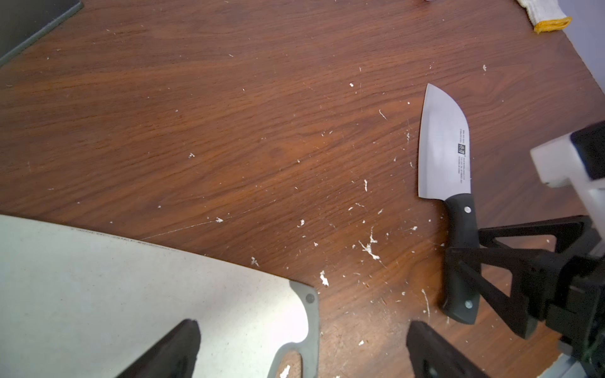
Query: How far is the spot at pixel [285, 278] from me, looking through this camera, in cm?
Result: 19.9
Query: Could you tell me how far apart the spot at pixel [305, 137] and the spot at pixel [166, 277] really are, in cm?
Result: 18.3
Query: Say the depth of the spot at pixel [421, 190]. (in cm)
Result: 24.4
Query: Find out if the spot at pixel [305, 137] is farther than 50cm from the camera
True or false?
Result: False.
